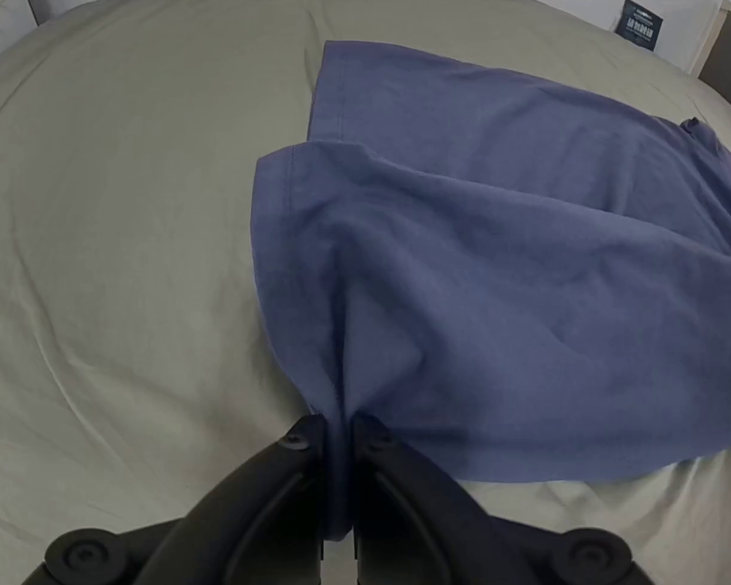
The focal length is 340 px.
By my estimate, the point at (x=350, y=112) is 21.8 cm from the camera.
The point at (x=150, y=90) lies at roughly 22.9 cm from the camera.
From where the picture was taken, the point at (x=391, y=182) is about 16.8 cm away.
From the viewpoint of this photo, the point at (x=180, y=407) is 12.7 cm away.
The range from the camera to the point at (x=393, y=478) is 7.5 cm.
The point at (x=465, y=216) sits 16.7 cm from the camera.
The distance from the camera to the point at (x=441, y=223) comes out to 16.8 cm.
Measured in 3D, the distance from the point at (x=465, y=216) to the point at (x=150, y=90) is 28.8 cm.
